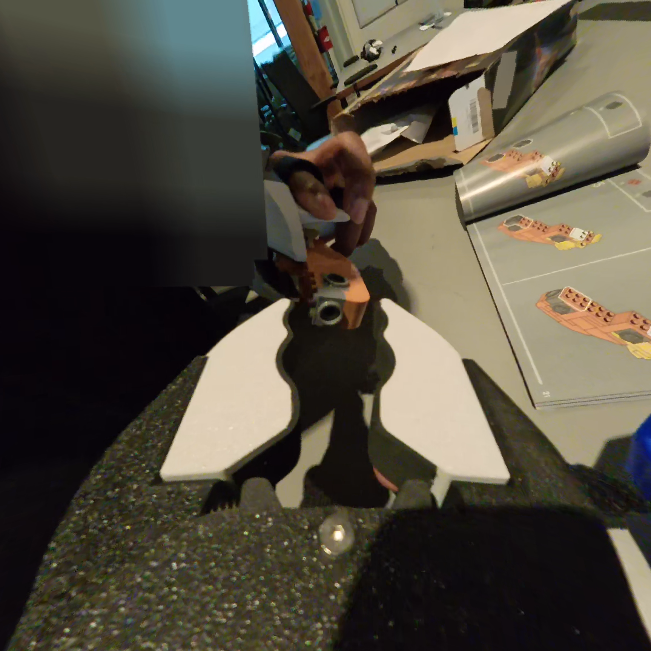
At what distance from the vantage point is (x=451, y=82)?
473mm

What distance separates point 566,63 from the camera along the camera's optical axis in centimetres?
41.9

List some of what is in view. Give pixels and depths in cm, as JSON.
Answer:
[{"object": "worktop", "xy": [424, 214], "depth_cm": 32.8}]

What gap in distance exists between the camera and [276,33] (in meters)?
4.73

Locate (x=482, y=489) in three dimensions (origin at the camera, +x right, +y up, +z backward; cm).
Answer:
(3.1, -3.3, -6.0)

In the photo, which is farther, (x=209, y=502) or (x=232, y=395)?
(x=232, y=395)

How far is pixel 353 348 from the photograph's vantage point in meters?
0.24

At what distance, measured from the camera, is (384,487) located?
163 mm

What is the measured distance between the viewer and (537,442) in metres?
0.07

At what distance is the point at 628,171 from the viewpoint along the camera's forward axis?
22.5 cm

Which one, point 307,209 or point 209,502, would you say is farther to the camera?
point 307,209

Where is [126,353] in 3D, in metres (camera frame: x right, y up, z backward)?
(-0.158, -0.023, -0.248)

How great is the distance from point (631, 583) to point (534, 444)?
0.315 feet

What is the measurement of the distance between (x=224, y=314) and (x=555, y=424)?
0.34 metres

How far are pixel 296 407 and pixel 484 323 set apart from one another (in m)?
0.17

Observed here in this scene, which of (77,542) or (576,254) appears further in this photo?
(576,254)

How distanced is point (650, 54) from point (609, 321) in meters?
0.41

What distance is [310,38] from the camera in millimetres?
2317
